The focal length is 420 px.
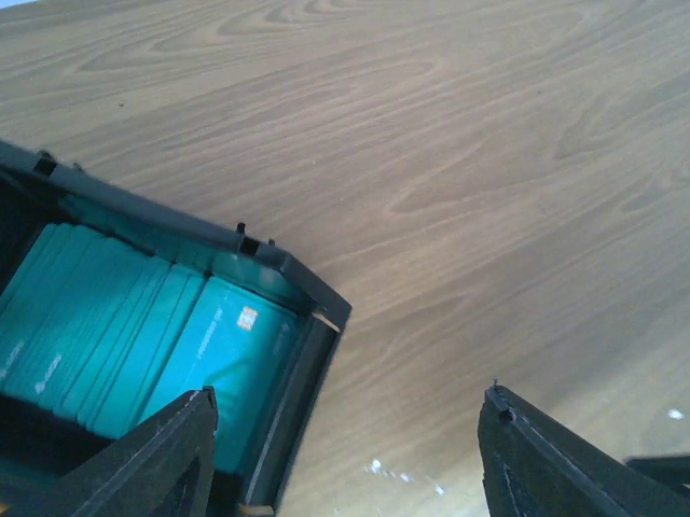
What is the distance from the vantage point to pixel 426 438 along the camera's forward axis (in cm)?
24.6

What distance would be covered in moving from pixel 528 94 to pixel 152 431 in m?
0.35

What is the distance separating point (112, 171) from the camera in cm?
25.6

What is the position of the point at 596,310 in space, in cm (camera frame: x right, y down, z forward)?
(17.3, 3.3, 28.6)

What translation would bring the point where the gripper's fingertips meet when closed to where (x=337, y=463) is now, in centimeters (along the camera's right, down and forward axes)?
(-0.4, 7.8, 13.9)

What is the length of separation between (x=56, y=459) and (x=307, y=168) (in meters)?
0.20

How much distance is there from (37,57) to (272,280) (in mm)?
226

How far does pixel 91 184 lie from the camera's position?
17.2 centimetres

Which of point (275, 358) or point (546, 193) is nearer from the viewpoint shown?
point (275, 358)

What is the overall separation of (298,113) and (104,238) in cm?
14.5

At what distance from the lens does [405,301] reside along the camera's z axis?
0.871ft

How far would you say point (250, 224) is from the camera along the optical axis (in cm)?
26.1

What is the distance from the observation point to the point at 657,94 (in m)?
0.35

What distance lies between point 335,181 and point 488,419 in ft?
0.69

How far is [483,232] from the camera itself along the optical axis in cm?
28.7

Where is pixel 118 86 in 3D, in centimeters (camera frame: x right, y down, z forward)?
(-14.6, -11.4, 27.0)

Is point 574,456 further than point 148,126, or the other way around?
point 148,126

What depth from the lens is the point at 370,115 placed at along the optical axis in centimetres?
29.6

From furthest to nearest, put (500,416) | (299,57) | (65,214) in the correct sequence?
(299,57)
(65,214)
(500,416)

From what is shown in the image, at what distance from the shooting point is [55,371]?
0.20m

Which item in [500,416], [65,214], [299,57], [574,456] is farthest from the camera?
[299,57]

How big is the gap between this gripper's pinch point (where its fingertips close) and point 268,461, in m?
0.12

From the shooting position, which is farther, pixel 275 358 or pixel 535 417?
pixel 275 358

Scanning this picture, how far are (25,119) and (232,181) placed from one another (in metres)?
0.13

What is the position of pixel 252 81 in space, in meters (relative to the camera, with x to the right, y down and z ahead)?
(-0.062, -0.124, 0.288)

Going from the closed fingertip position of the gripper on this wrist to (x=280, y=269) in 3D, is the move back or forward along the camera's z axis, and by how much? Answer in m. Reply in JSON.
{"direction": "forward", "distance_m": 0.081}

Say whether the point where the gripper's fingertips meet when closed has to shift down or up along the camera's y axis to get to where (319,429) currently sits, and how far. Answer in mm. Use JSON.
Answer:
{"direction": "down", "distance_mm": 59}
